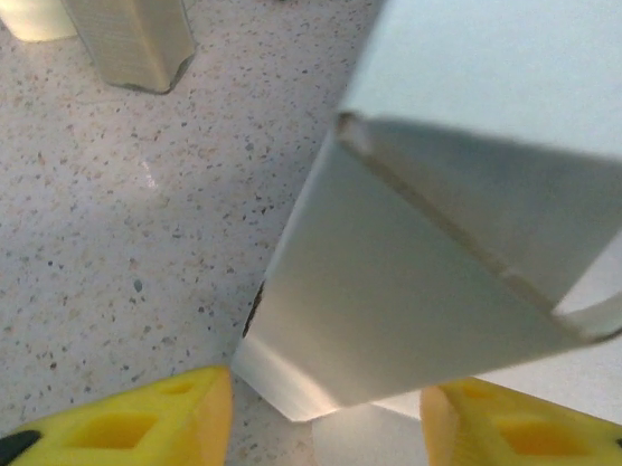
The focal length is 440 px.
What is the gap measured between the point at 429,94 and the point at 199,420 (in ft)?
0.21

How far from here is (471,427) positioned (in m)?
0.07

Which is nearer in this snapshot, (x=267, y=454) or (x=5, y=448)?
(x=5, y=448)

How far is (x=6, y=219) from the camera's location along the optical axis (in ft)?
0.65

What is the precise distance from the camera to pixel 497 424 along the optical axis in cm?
6.8

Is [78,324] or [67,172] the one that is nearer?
[78,324]

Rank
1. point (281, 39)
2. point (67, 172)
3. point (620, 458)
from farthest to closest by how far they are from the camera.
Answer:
point (281, 39)
point (67, 172)
point (620, 458)

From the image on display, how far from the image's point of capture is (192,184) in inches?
8.14

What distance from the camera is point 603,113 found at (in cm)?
3.8

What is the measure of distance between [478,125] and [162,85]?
0.23 m

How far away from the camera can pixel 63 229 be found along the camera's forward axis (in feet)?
0.64

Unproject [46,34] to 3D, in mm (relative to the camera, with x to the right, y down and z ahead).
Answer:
(-158, -119, 261)

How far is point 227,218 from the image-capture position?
0.645 ft

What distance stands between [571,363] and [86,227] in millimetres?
207

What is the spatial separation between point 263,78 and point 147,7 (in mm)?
68

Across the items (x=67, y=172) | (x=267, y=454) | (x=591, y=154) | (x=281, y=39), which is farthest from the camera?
(x=281, y=39)

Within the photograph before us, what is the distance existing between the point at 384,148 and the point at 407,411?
134 mm

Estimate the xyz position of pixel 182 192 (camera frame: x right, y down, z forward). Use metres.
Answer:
(-0.060, -0.019, 0.205)

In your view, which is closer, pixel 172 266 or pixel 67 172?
pixel 172 266

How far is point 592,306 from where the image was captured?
0.15 meters

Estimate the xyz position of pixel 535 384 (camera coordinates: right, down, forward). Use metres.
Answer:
(0.082, 0.055, 0.156)

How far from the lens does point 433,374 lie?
66mm
